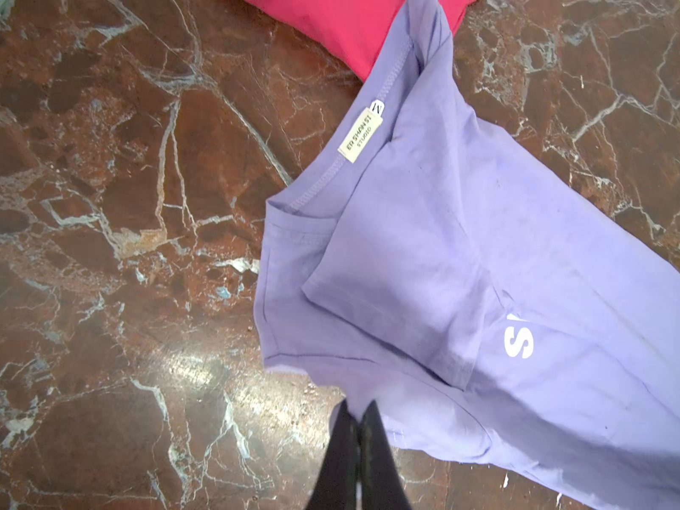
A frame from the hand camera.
Tell me which of pixel (296,395) and pixel (566,396) is more distant from the lens. Pixel (566,396).
At what distance from the camera does pixel (581,102) appear? Report lengths in centimeters. 27.6cm.
Please give distance of pixel (566,396) from pixel (296,395). Report lengths in centimeters. 27.1cm.
Let me know the depth of pixel (466,65). Report lengths in centimeters. 25.3cm.
Measure the straight-line distance from pixel (581,102) to pixel (434,280). Report lengths in centimeters. 23.9cm.
Depth estimate for pixel (191,423), please. Report lengths in centimeters. 22.4cm.
